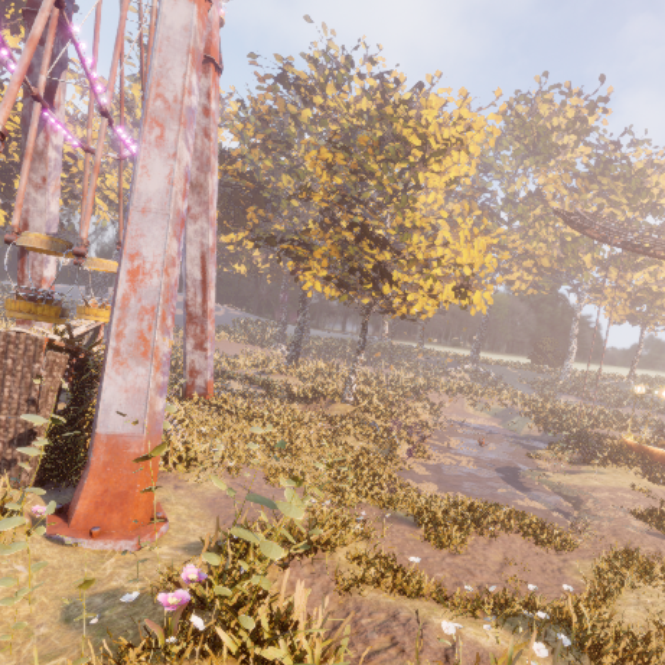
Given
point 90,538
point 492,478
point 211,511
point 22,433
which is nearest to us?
point 90,538

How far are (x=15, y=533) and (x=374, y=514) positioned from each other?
8.48 metres

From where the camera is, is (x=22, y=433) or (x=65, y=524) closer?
(x=65, y=524)

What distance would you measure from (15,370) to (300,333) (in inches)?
1352

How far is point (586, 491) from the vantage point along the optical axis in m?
20.5

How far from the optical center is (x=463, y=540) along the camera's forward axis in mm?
11925

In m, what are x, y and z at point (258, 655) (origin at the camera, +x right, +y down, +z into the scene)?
(-0.96, 4.25, 5.78)

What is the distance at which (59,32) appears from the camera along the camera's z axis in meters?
19.0

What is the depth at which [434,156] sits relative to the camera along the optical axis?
24.9 m

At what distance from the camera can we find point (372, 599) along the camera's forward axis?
876 centimetres

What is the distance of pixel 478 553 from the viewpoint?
11.8m

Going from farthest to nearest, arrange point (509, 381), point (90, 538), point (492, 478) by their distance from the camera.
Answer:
point (509, 381) > point (492, 478) > point (90, 538)

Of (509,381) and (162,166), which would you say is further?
(509,381)

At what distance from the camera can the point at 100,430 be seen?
35.1ft

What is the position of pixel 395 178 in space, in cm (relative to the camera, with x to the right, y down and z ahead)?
(352, -839, 2602)

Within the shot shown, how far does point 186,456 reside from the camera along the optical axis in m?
14.6

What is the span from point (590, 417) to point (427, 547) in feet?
112

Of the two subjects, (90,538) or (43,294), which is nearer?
(90,538)

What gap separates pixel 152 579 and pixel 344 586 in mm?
3678

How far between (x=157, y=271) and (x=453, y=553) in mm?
10553

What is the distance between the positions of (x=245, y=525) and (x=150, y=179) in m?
9.43

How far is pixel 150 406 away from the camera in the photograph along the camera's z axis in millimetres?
11170

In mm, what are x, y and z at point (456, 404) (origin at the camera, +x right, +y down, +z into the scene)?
(12050, 7115, 44190)
